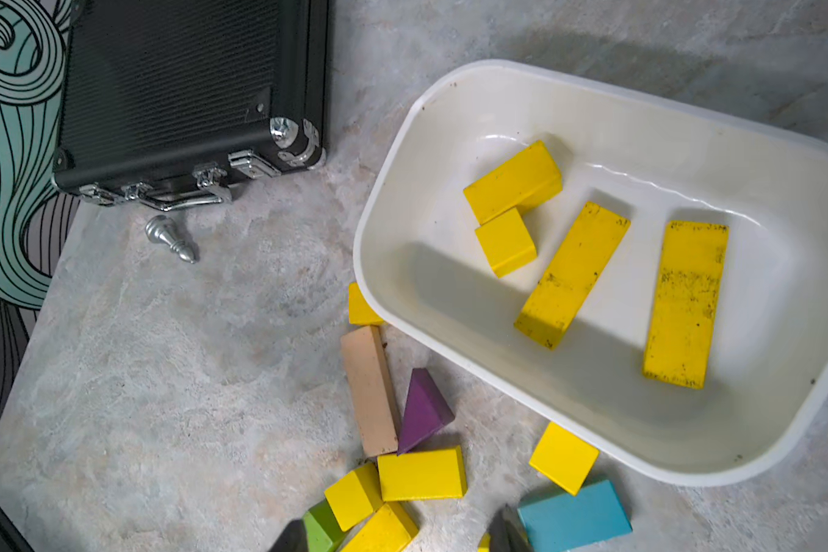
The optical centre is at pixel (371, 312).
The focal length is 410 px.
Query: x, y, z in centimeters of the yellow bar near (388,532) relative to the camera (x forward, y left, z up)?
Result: [29.4, 0.0, -15.0]
